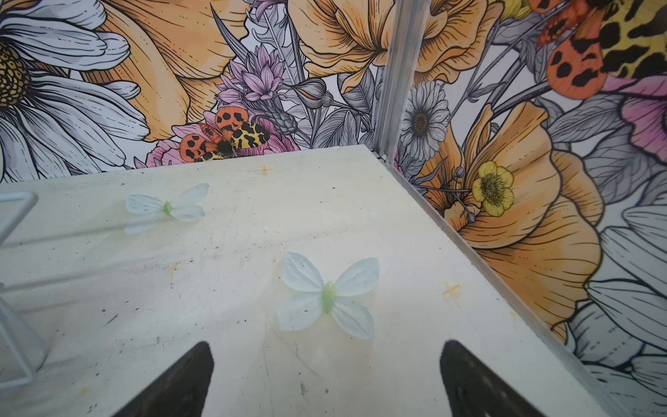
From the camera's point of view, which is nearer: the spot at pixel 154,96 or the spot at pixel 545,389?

The spot at pixel 545,389

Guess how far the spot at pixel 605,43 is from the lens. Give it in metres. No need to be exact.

0.19 m

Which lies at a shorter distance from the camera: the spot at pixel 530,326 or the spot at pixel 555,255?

The spot at pixel 530,326

